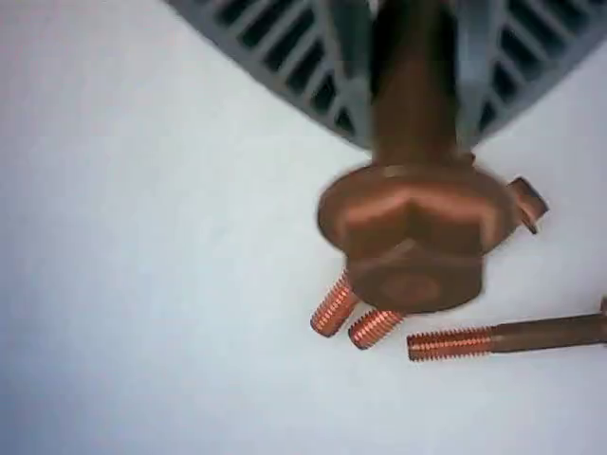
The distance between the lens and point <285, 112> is 0.322 metres.
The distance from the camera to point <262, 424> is 0.277 metres.
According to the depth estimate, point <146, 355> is 0.294 metres from the camera.
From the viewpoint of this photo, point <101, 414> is 0.289 metres away.
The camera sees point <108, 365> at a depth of 0.296 metres.
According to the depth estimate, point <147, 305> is 0.302 metres from the camera.
